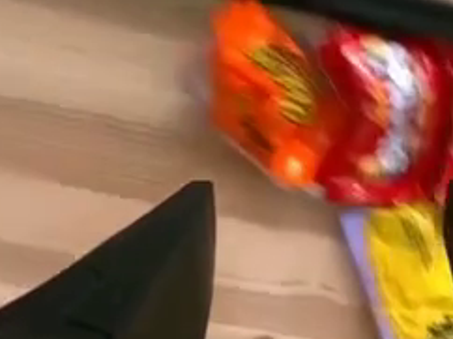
Quick one: is the orange packet under 10 centimetres wide? Answer: yep
